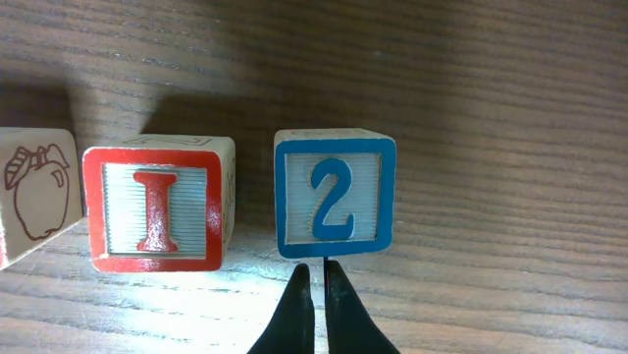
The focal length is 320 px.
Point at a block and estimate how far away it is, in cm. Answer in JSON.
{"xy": [335, 162], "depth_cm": 7.6}
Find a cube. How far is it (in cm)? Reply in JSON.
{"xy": [40, 190], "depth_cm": 8.2}
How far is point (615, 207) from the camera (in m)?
0.125
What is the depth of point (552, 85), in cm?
11.1
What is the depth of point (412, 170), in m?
0.112
